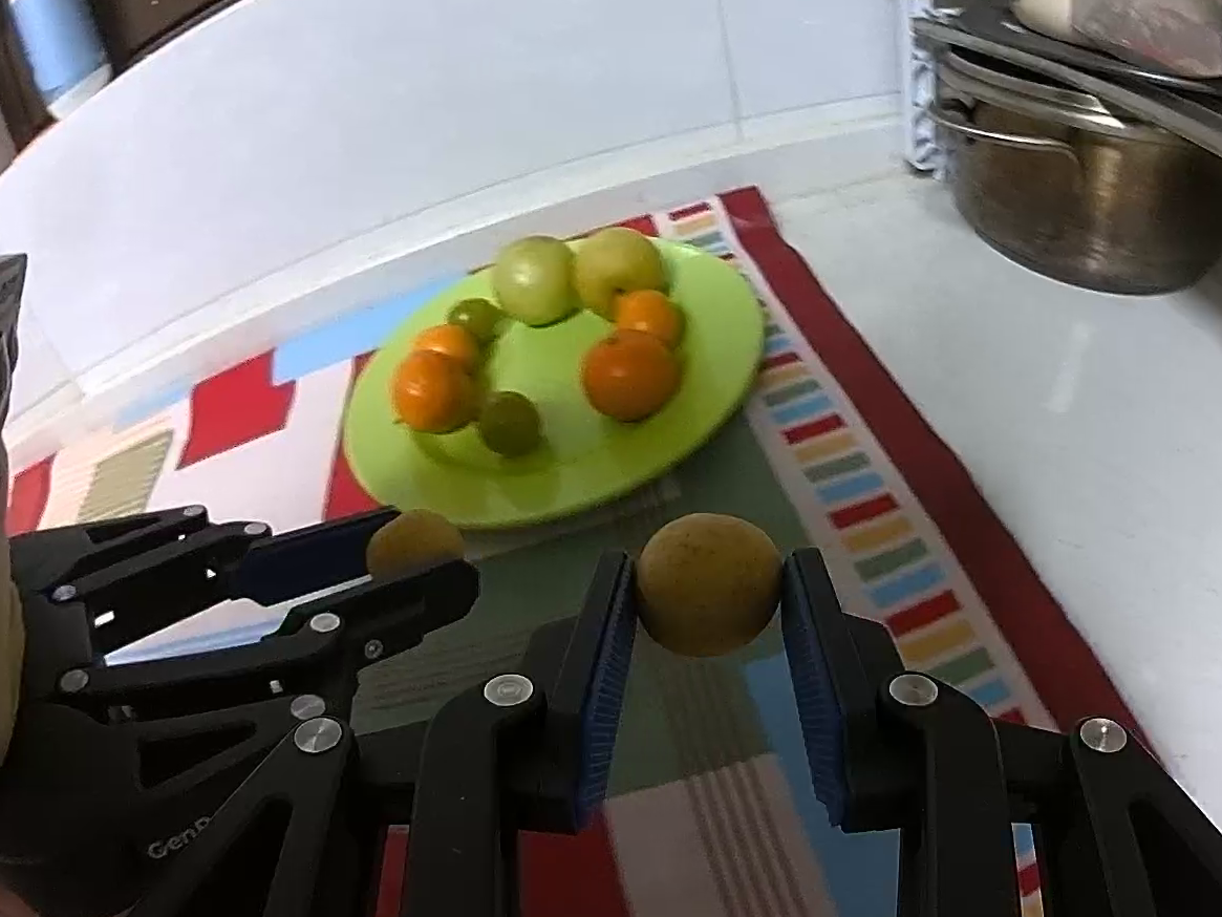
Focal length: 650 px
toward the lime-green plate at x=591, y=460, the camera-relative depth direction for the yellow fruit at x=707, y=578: farther
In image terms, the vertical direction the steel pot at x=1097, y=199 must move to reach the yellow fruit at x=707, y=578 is down.
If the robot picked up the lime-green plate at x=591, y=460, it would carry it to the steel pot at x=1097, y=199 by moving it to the right in the frame.
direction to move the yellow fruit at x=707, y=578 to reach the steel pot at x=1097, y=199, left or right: right
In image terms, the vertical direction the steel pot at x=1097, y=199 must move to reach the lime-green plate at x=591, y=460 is down.
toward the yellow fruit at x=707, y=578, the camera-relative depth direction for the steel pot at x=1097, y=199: closer
